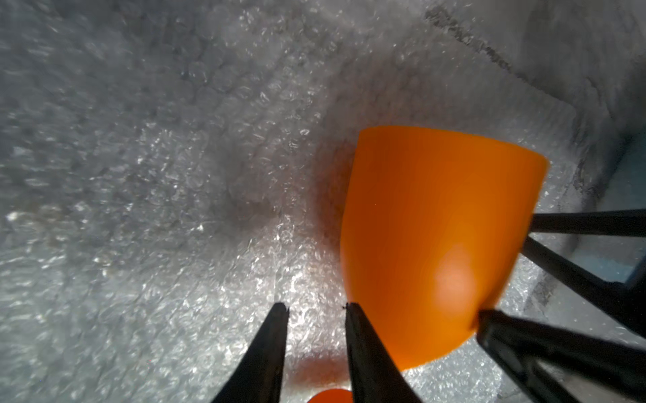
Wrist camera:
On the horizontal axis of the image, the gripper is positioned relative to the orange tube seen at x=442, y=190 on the left.
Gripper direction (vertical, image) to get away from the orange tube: down.
